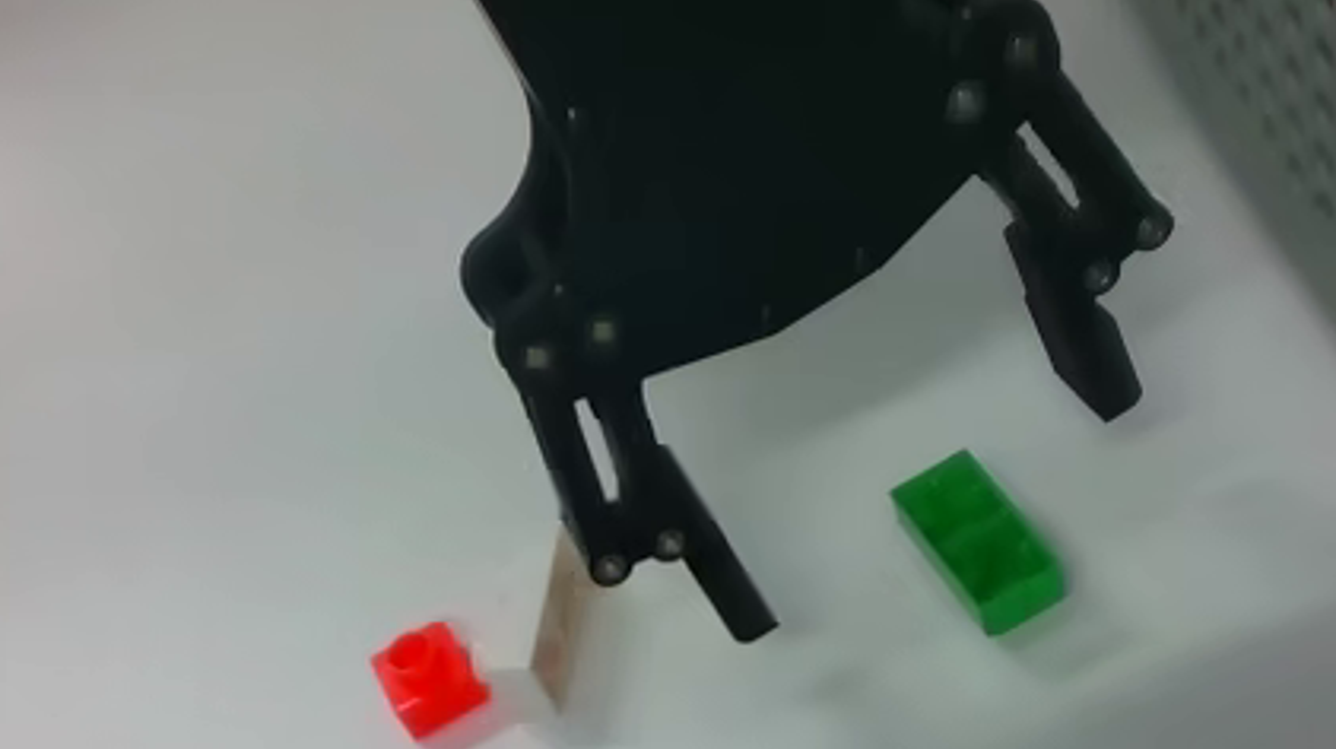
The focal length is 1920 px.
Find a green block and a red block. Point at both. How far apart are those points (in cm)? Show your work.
Green block: at (998, 563), depth ≈ 31.6 cm
Red block: at (433, 683), depth ≈ 33.9 cm
Difference in the image plane ≈ 9.8 cm
Depth difference = 33.9 - 31.6 = 2.3 cm
Straight-line distance = √(difference in the image plane² + depth difference²) = √(9.8² + 2.3²) = 10.1 cm
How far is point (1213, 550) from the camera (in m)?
0.32
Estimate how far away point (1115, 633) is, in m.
0.32
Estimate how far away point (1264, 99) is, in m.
0.32
